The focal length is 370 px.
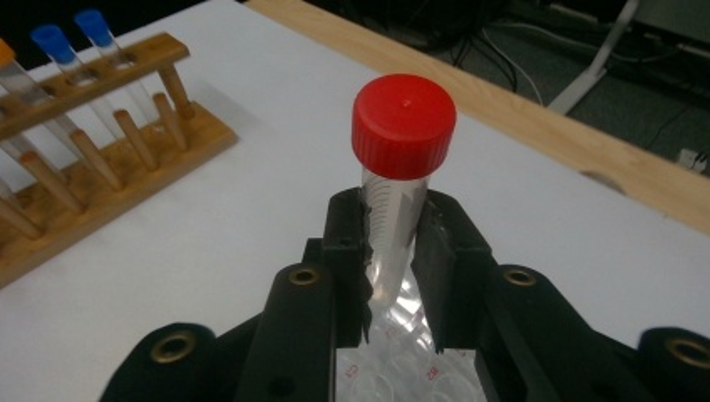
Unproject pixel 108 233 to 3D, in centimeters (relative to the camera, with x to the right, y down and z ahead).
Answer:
(-19.0, 2.6, 27.8)

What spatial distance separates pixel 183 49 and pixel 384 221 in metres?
0.277

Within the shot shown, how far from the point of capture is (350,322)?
0.262 feet

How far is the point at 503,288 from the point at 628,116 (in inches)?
64.15

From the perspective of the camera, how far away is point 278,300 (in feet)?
0.209

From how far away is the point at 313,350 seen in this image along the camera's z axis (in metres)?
0.052

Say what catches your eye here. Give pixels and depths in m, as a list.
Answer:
- red cap [402, 126]: 0.056 m

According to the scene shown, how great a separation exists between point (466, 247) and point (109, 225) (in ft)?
0.985

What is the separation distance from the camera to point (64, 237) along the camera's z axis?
0.860ft

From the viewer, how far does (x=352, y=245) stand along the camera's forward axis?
75mm

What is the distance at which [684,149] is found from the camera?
1.216 meters

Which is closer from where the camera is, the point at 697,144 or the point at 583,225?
the point at 583,225

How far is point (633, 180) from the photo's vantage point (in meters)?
0.339

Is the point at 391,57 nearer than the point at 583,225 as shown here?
No

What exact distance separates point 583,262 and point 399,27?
1.419 metres

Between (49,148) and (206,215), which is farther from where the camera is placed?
(49,148)

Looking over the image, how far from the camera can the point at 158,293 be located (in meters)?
0.249

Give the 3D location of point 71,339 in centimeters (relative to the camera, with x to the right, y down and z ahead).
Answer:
(-18.0, 8.8, 22.9)
